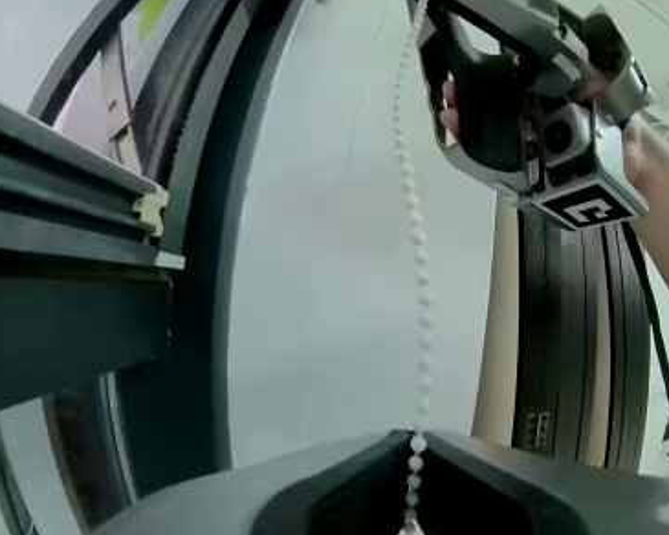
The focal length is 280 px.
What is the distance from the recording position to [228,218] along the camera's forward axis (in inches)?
9.63

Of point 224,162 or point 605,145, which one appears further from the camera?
point 224,162

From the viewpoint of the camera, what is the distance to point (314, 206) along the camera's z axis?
25.9 cm

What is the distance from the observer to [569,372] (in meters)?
0.351

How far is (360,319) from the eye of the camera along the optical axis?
243 millimetres

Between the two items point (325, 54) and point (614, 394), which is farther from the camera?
point (614, 394)

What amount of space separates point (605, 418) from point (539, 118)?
0.599 metres

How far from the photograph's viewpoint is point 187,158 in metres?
0.216

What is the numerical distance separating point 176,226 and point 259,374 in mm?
145

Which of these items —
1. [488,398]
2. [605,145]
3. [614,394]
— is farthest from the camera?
[614,394]

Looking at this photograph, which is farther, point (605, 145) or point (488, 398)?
point (488, 398)

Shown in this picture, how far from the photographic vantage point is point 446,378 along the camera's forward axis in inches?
9.00

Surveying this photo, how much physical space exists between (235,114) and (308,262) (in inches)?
6.05

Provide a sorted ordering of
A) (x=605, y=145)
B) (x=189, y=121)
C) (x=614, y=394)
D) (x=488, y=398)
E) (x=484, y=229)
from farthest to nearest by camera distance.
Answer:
(x=614, y=394) → (x=488, y=398) → (x=484, y=229) → (x=189, y=121) → (x=605, y=145)

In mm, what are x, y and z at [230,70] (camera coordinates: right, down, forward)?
(-110, -193, 249)

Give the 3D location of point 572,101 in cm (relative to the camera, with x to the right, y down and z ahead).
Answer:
(13.7, -10.9, 11.8)

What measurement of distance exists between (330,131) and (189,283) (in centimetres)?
19.0

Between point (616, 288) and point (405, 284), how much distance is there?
48.5 cm

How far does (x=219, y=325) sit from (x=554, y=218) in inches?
11.04

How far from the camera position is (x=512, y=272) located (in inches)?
11.20

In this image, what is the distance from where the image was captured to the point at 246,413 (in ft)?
0.814

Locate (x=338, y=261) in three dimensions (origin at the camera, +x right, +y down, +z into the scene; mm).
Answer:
(3, -6, 251)

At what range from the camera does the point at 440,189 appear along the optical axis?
247 millimetres
